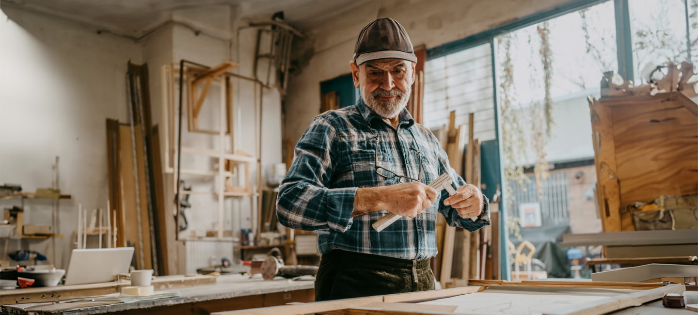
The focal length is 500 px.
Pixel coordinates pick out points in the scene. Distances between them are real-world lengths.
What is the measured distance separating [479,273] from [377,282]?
331 centimetres

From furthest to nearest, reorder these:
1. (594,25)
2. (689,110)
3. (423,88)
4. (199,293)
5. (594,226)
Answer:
(594,226) > (423,88) > (594,25) > (689,110) > (199,293)

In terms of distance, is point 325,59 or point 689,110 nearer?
point 689,110

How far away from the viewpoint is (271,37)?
6742mm

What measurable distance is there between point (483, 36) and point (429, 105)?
91 cm

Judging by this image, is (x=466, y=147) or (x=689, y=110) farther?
(x=466, y=147)

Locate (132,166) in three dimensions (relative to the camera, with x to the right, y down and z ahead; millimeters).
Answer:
(-2570, 112, 5961)

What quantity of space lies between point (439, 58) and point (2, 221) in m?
4.81

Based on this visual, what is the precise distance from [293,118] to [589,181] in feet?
19.4

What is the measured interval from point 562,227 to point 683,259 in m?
6.65

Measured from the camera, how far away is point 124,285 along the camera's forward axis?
9.15 feet

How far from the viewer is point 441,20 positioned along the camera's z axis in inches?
213

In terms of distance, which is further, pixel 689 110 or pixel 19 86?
pixel 19 86

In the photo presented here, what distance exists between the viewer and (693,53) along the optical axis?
393 cm

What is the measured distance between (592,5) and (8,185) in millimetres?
5782

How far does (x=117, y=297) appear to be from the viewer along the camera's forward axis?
2359 millimetres

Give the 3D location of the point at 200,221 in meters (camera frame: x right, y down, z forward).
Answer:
(-1.72, 0.74, 5.83)

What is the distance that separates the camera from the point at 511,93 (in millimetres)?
5008

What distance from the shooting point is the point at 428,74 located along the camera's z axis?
18.4 ft

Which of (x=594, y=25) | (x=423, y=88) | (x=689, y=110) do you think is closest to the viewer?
(x=689, y=110)

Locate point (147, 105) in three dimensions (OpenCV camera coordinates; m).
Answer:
(-2.45, -0.63, 6.10)

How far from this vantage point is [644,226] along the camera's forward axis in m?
2.84

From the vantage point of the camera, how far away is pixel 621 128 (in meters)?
3.07
